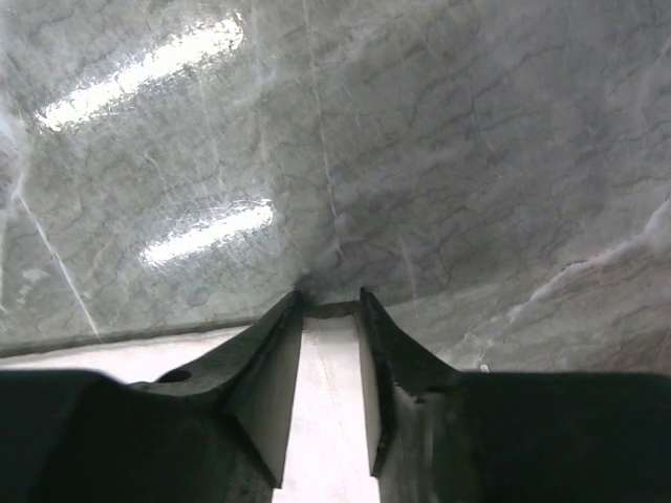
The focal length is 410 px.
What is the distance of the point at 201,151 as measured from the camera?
4.80 inches

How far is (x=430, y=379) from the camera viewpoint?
73 mm

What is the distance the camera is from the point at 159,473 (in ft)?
0.153

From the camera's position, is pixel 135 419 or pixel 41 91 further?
pixel 41 91

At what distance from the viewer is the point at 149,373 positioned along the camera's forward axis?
0.173 meters

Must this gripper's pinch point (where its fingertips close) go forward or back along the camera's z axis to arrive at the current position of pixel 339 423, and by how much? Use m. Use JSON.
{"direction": "forward", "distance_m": 0.039}

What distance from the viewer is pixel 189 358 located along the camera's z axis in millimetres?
168

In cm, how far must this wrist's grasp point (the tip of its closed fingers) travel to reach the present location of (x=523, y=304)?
7.1

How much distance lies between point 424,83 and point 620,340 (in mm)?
127

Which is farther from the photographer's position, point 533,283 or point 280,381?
point 533,283

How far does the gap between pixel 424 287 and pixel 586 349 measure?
7.4 centimetres

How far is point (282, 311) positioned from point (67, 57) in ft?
0.294

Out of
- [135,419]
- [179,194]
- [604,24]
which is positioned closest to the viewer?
[135,419]

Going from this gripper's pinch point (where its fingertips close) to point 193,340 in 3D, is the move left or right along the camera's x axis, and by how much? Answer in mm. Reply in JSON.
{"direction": "left", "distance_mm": 54}

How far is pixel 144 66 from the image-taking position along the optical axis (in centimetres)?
11.0

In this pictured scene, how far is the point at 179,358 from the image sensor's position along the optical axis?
168 millimetres

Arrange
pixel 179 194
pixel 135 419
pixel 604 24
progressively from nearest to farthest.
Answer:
pixel 135 419 → pixel 604 24 → pixel 179 194

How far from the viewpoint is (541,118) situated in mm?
115

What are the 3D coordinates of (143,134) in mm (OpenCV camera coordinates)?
(-59, -33, 119)

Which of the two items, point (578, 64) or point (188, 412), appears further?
point (578, 64)

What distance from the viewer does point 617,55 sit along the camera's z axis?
10.6 centimetres

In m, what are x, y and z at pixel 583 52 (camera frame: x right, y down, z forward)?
(0.062, -0.051, 0.106)

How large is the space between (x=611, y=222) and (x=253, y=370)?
12.1 cm

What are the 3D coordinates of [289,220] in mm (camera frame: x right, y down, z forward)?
(-18, -9, 134)

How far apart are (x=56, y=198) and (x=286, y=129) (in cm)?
7.9

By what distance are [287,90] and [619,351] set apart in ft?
0.520

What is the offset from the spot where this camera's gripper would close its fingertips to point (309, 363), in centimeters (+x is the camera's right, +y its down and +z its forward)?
(-0.9, 2.8, 1.8)
